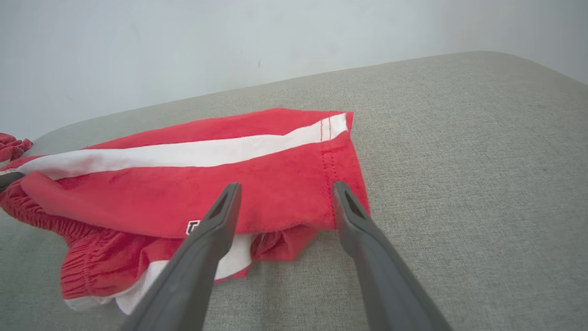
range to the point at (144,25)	51.2 cm
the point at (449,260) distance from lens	14.0 cm
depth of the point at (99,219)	15.9 cm
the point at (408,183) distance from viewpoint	18.1 cm
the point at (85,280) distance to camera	14.6 cm
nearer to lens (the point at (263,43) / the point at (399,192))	the point at (399,192)
